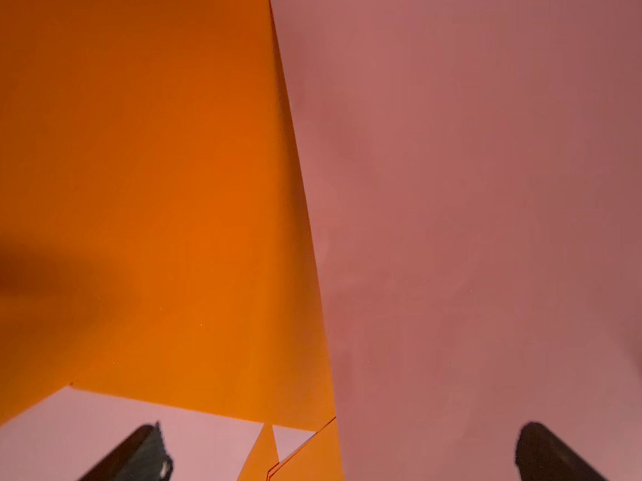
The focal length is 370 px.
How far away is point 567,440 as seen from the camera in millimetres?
164

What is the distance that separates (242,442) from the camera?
7.47 inches

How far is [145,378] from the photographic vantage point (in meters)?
0.137

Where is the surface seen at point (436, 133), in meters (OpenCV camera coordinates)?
(0.051, -0.044, 0.158)

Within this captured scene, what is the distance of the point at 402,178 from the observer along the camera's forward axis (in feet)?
0.543

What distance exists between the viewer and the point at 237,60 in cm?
14.7

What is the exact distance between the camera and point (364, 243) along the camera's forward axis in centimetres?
17.5

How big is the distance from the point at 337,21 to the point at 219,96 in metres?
0.062

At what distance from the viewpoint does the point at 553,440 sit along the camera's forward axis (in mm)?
86

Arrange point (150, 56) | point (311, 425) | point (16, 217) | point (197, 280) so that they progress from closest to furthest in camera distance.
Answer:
point (16, 217), point (150, 56), point (197, 280), point (311, 425)

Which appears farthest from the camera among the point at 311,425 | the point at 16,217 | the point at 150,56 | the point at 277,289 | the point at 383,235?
the point at 311,425

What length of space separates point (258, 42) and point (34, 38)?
8.0cm

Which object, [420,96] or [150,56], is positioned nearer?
[150,56]

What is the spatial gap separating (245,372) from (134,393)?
59 millimetres

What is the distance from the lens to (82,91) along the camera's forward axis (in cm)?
10.4

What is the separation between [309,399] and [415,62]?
7.68 inches

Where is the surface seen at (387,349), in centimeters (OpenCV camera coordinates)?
(3.3, 4.9, 17.9)

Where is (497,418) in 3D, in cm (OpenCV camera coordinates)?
(8.5, 8.0, 17.4)

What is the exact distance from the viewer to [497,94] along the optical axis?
0.487ft

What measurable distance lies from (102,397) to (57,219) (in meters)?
0.056

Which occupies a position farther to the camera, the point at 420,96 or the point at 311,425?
the point at 311,425

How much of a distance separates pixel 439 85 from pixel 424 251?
2.69 inches

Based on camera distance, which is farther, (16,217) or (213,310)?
(213,310)
